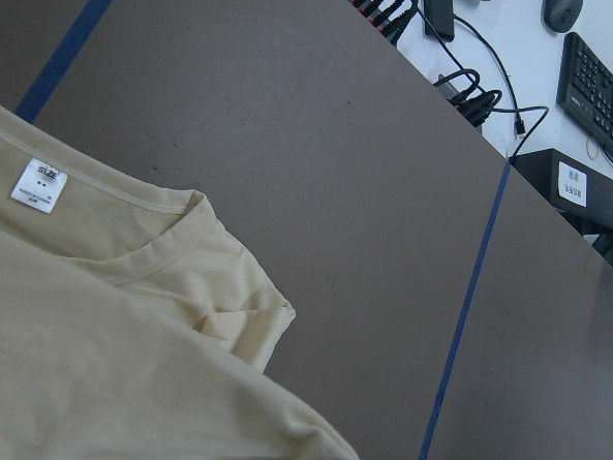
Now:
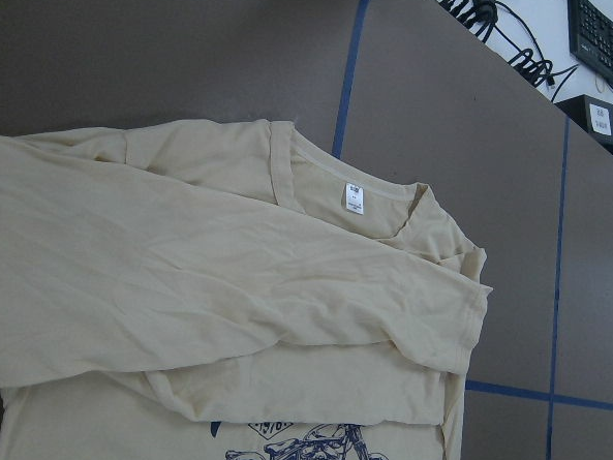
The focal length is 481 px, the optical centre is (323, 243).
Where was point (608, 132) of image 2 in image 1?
[581, 202]
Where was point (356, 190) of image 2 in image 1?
[50, 174]
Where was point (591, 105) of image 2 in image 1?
[562, 164]
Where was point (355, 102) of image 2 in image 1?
[90, 45]
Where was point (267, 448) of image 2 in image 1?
out of view
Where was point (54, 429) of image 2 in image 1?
out of view
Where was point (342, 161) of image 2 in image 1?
[36, 127]
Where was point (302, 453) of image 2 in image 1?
out of view
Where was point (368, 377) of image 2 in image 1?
out of view
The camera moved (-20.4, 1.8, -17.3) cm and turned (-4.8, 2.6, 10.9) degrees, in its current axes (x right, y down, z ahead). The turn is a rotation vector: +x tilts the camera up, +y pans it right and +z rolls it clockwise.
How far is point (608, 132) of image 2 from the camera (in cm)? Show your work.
Same point in image 1: (581, 202)
Lens distortion: small
Without the rotation = (581, 202) rotated by (4.8, -2.6, -10.9) degrees = (541, 117)
Shift in x = 541 - 608 = -67 px
Pixels from centre = 541 - 323 = 218 px
Depth = (focal length · move right - pixels from centre · move ahead) / shift = (481 · (-20.4) - 218 · (-17.3)) / (-67) = (-9812.4 - (-3771.4)) / (-67) = -6041 / (-67) = 90.2 cm
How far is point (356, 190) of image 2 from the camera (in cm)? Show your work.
Same point in image 1: (50, 174)
Lens distortion: small
Without the rotation = (50, 174) rotated by (4.8, -2.6, -10.9) degrees = (5, 188)
Shift in x = 5 - 356 = -351 px
Pixels from centre = 5 - 323 = -318 px
Depth = (focal length · move right - pixels from centre · move ahead) / shift = (481 · (-20.4) - (-318) · (-17.3)) / (-351) = (-9812.4 - 5501.4) / (-351) = -15313.8 / (-351) = 43.6 cm
